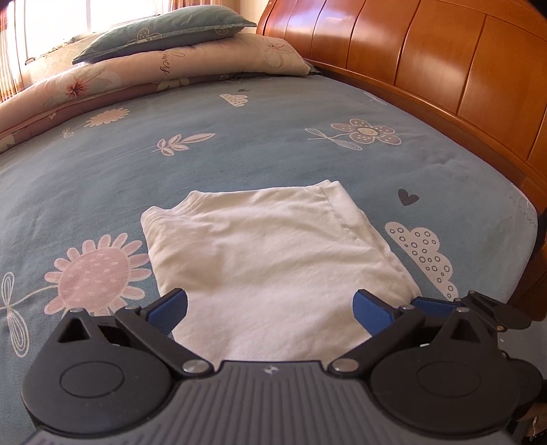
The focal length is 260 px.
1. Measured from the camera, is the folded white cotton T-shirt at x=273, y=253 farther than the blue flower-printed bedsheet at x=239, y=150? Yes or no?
No
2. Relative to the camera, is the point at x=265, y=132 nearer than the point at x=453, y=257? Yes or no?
No
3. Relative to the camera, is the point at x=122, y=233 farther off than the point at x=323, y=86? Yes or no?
No
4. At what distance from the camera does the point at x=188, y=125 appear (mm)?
508 mm
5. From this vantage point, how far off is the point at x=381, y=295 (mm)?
209 mm
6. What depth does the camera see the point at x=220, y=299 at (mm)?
203 mm
